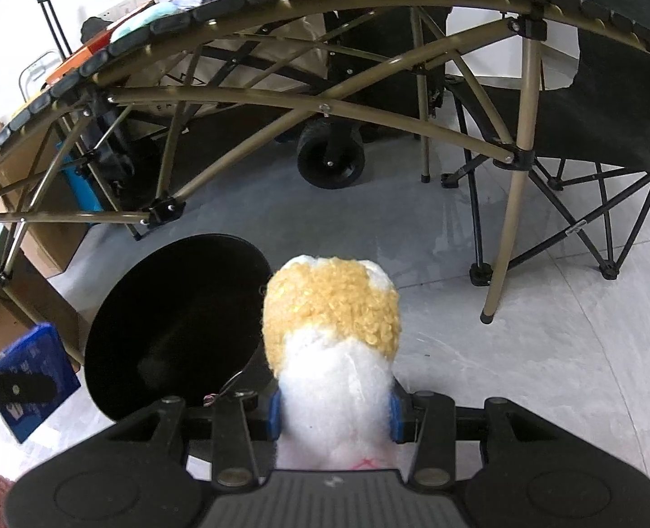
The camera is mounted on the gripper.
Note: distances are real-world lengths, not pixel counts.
The point at 56,245 lies at a distance from the point at 156,246 of about 17.6 inches.
The point at 156,246 is farther from the camera than the point at 343,308 by 29.2 inches.
The distance of the point at 255,44 from the point at 285,362 is about 29.1 inches.
